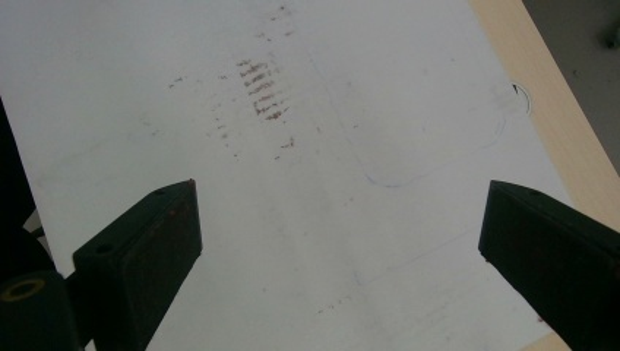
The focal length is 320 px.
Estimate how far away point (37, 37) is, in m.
0.319
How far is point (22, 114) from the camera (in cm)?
30.6
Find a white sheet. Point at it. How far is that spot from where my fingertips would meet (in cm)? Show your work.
Where the fingertips would meet: at (334, 199), depth ≈ 11.2 cm
White sheet: at (307, 190), depth ≈ 32.1 cm
Ahead = object depth - fingertip depth = 32.1 - 11.2 = 20.9 cm
Right of the fingertips ≈ -1.0 cm
Down from the fingertips ≈ 0.7 cm
Total distance = √(ahead² + right² + down²) = √(20.9² + (-1.0)² + 0.7²) = 20.9 cm
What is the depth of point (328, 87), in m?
0.340
